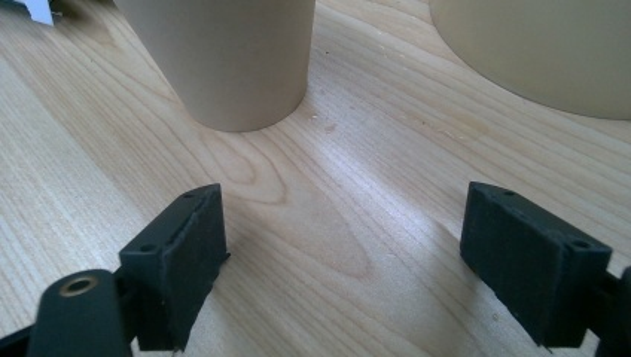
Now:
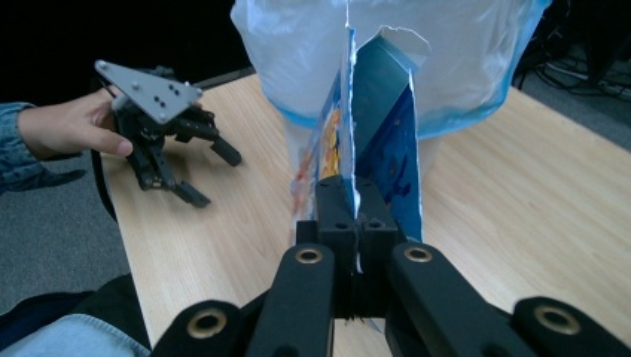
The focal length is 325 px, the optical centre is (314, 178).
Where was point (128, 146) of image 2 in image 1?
out of view
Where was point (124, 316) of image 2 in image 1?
out of view
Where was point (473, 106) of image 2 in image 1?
out of view
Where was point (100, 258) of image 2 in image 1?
out of view
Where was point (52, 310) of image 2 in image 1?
out of view
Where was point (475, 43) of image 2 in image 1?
out of view
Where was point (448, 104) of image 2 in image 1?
out of view
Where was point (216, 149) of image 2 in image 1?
out of view
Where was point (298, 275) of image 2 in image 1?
on the gripper
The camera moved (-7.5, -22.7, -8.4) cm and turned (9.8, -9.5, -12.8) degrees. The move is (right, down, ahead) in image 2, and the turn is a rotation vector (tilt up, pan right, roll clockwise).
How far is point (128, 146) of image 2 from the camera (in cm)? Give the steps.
In image 1: out of view, so can't triangulate
Depth ≈ 33.2 cm
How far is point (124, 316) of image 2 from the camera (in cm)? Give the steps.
In image 1: out of view, so can't triangulate
Depth ≈ 36.7 cm
